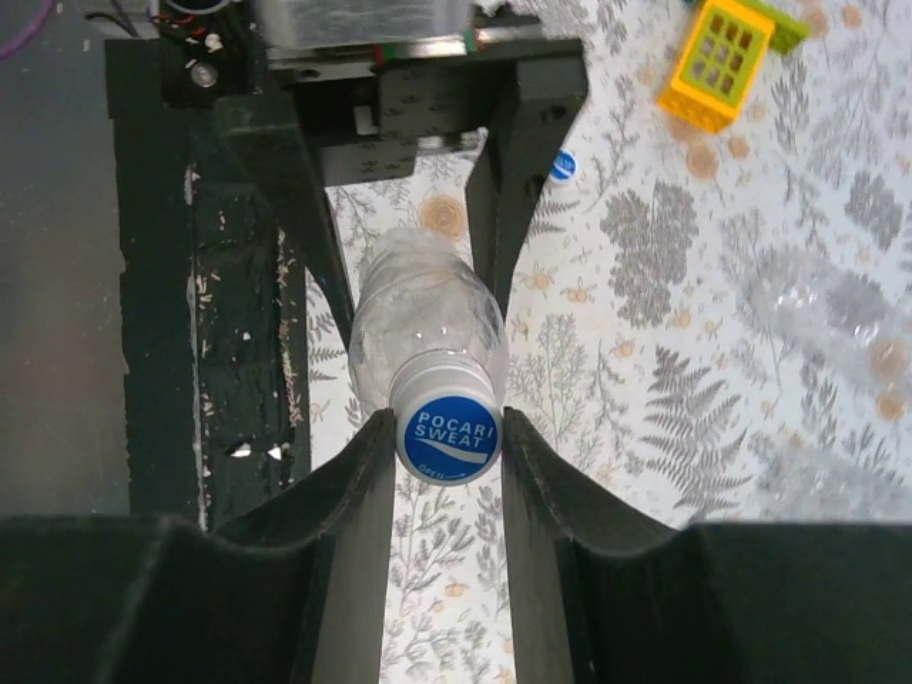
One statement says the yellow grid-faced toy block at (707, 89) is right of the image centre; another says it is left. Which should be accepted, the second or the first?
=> the first
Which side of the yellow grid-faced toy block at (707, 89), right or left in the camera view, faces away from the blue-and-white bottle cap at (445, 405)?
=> right
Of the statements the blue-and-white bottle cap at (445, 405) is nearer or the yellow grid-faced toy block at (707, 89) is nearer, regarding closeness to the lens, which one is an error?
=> the yellow grid-faced toy block is nearer
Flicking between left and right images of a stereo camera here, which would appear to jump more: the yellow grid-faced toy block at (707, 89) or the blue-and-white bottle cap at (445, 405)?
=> the blue-and-white bottle cap
